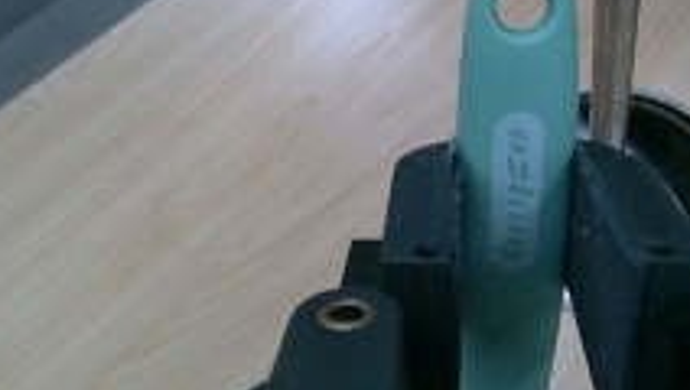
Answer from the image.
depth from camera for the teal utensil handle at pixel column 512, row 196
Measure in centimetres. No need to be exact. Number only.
10

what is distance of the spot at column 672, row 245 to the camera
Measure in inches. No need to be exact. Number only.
3

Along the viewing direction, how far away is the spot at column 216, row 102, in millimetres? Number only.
481

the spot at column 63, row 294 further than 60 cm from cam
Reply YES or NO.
NO

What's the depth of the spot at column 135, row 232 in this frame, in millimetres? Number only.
436

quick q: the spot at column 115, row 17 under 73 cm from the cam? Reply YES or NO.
NO

